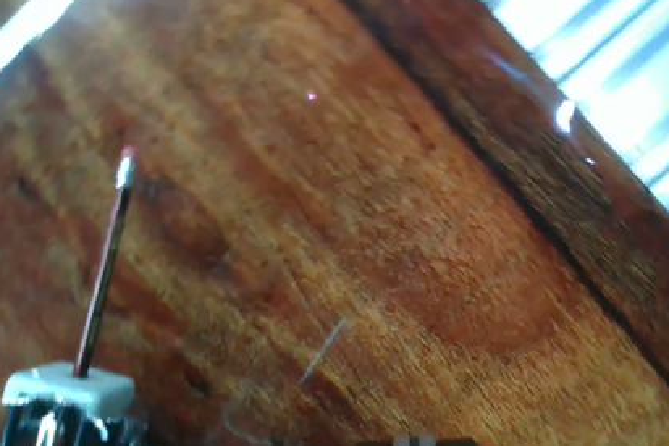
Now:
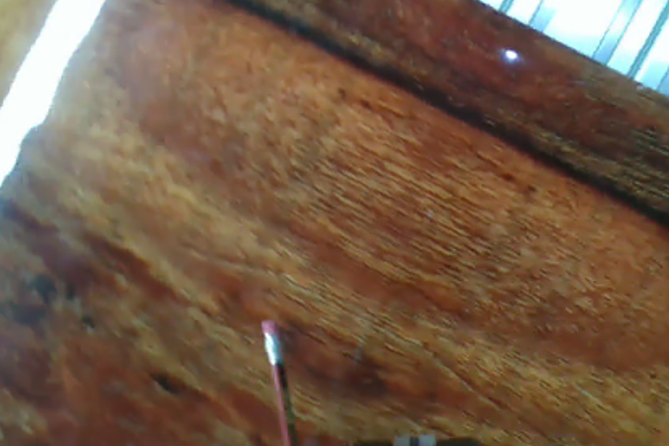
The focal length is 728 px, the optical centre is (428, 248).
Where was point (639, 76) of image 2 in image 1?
[563, 86]
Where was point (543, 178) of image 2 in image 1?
[447, 142]
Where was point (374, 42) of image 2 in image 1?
out of view
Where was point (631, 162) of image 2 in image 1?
[529, 158]
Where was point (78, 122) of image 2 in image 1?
out of view
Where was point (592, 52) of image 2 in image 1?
[529, 49]
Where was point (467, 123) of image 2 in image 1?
[399, 64]
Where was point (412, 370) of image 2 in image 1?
[257, 267]
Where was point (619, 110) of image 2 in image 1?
[537, 108]
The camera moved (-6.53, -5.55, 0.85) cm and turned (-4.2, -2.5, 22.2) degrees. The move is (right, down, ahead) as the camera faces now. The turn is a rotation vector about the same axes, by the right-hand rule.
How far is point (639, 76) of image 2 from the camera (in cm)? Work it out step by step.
In image 1: (563, 86)
Lens distortion: small
With the camera's turn undone = (563, 86) rotated by (4.2, 2.5, -22.2) degrees = (515, -18)
Parallax in x = 515 − 639 = -124 px
Pixels from centre = 515 − 428 = 87 px
Depth = (focal length × move right − pixels from centre × move ahead) ÷ parallax = (728 × (-6.53) − 87 × 0.85) ÷ (-124) = (-4753.84 − 73.95) ÷ (-124) = -4827.79 ÷ (-124) = 38.9 cm
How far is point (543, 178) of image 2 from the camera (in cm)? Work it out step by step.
In image 1: (447, 142)
Lens distortion: small
With the camera's turn undone = (447, 142) rotated by (4.2, 2.5, -22.2) degrees = (426, 83)
Parallax in x = 426 − 543 = -117 px
Pixels from centre = 426 − 428 = -2 px
Depth = (focal length × move right − pixels from centre × move ahead) ÷ parallax = (728 × (-6.53) − (-2) × 0.85) ÷ (-117) = (-4753.84 − (-1.7)) ÷ (-117) = -4752.14 ÷ (-117) = 40.6 cm
